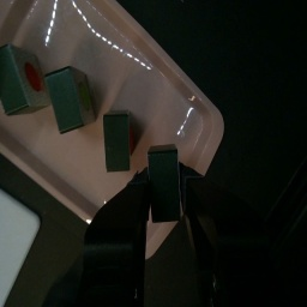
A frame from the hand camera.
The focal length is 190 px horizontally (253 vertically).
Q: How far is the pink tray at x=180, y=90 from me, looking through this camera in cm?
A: About 18 centimeters.
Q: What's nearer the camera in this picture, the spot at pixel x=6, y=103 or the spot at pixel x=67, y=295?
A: The spot at pixel x=6, y=103.
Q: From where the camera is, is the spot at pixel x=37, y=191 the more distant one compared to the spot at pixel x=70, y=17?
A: Yes.
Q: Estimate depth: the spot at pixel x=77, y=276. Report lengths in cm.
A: About 21 centimeters.
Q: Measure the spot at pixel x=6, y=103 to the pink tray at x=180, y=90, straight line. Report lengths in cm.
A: About 14 centimeters.
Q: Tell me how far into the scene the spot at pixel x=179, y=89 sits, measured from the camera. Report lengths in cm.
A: About 18 centimeters.
